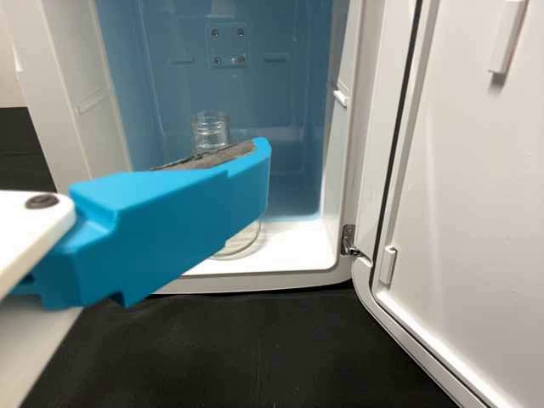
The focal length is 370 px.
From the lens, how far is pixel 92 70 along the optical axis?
308 mm

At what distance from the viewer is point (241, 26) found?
1.458 feet

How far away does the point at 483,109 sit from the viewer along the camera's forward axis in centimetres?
20.5

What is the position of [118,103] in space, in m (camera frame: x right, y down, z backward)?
(-0.142, -0.096, -0.354)

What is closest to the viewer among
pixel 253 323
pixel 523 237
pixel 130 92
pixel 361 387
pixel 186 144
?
pixel 523 237

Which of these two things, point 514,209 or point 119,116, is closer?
point 514,209

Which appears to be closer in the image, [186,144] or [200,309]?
[200,309]

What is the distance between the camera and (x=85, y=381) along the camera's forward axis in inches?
11.90

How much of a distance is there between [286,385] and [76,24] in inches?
12.71

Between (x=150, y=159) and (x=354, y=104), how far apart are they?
27.7 centimetres

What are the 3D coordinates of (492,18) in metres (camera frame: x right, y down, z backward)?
(0.113, -0.095, -0.189)

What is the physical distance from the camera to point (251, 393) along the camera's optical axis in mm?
290

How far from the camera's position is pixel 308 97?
1.578ft

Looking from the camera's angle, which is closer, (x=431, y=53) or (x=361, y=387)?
(x=431, y=53)

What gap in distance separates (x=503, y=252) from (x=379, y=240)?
100 mm

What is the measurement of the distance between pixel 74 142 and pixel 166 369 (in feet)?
0.64

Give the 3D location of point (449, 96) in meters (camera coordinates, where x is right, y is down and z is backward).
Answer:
(0.107, -0.064, -0.221)

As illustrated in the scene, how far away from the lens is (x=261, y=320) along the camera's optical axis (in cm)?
35.0

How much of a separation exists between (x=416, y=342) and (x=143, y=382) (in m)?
0.22

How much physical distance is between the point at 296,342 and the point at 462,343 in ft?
0.44

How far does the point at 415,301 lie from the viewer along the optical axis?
29.1 cm

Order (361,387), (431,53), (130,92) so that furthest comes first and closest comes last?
(130,92) → (361,387) → (431,53)

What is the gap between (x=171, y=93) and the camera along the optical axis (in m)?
0.48
